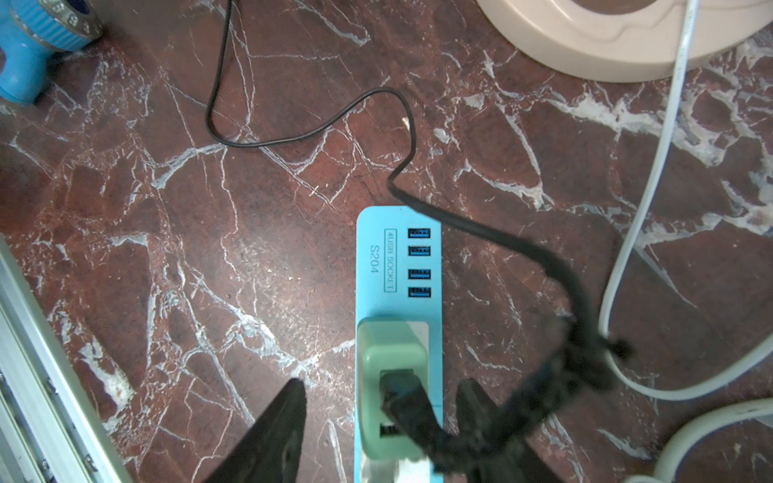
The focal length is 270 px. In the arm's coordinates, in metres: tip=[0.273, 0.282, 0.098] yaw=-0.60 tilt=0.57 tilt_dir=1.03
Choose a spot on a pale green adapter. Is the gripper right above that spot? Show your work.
Pale green adapter: pixel (394, 347)
Spot straight below the gripper: (382, 377)
Gap right in the picture ≈ 0.004 m
Gap up in the picture ≈ 0.010 m
Picture right, in the arm's axes = (cos(yaw), sin(yaw)) = (cos(-0.60), sin(-0.60)) = (0.825, -0.565)
Picture up, in the arm's axes = (-sin(yaw), cos(yaw)) = (0.565, 0.825)
Move = gap right × picture right + gap up × picture up = 0.004 × (0.825, -0.565) + 0.010 × (0.565, 0.825) = (0.009, 0.006) m
Goal = tip + move = (0.273, 0.282) + (0.009, 0.006) = (0.282, 0.288) m
Distance to move = √(0.009² + 0.006²) = 0.011 m
Lined up (within 0.02 m)? 0.011 < 0.02, so yes
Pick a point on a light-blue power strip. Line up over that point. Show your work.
Light-blue power strip: pixel (398, 259)
Spot straight below the gripper: (382, 377)
Gap right in the picture ≈ 0.007 m
Gap up in the picture ≈ 0.045 m
Picture right, in the arm's axes = (cos(yaw), sin(yaw)) = (cos(-0.60), sin(-0.60)) = (0.825, -0.565)
Picture up, in the arm's axes = (-sin(yaw), cos(yaw)) = (0.565, 0.825)
Move = gap right × picture right + gap up × picture up = 0.007 × (0.825, -0.565) + 0.045 × (0.565, 0.825) = (0.031, 0.033) m
Goal = tip + move = (0.273, 0.282) + (0.031, 0.033) = (0.304, 0.315) m
Distance to move = √(0.031² + 0.033²) = 0.045 m
Lined up before the move (within 0.02 m)? 0.045 ≥ 0.02, so no
